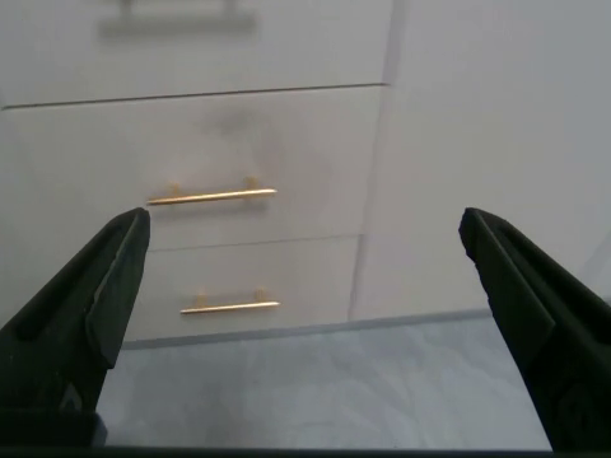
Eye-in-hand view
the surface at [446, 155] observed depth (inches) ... 20
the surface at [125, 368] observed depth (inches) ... 27
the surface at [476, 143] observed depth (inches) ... 19
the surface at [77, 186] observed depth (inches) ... 18
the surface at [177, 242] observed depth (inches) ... 21
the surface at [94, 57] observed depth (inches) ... 14
